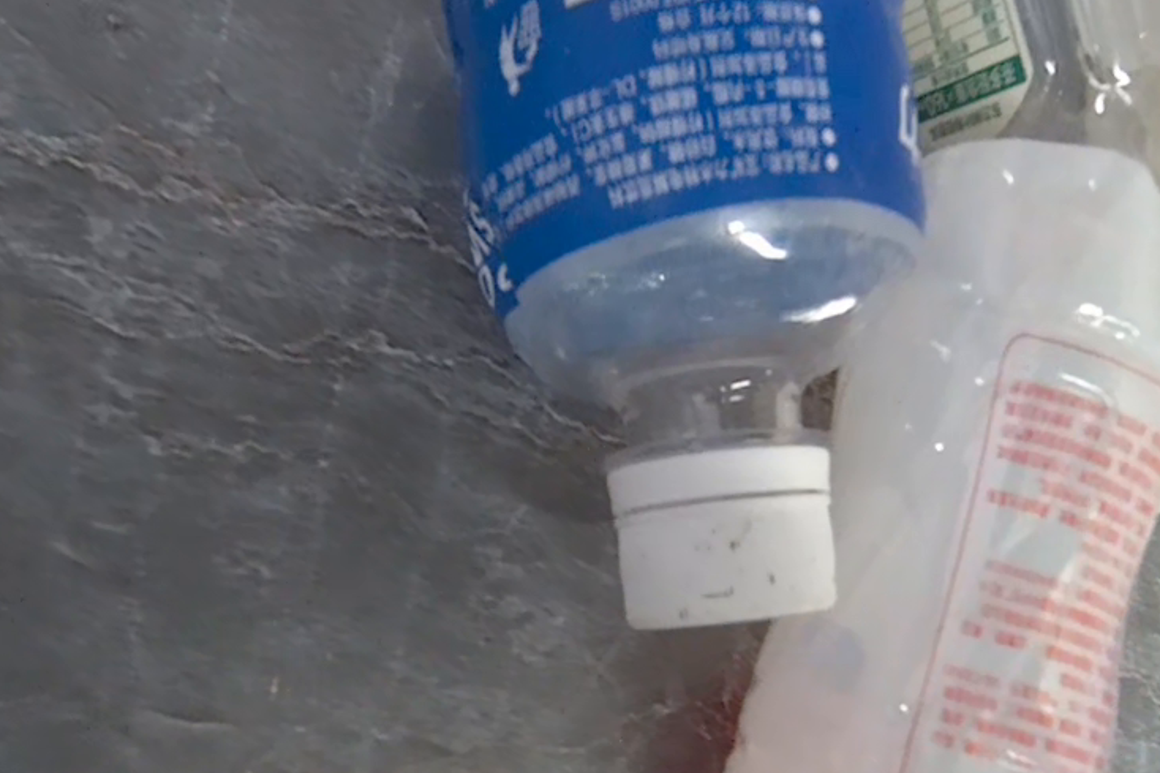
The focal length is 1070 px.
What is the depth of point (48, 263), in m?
0.142
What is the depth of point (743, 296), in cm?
13.2
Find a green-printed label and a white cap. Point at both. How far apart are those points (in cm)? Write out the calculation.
Green-printed label: pixel (966, 40), depth ≈ 18.3 cm
White cap: pixel (723, 520), depth ≈ 13.8 cm
Gap across the image ≈ 8.9 cm
Depth gap = 18.3 - 13.8 = 4.5 cm
Distance = √(gap across the image² + depth gap²) = √(8.9² + 4.5²) = 10.0 cm
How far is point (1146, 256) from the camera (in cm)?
15.5
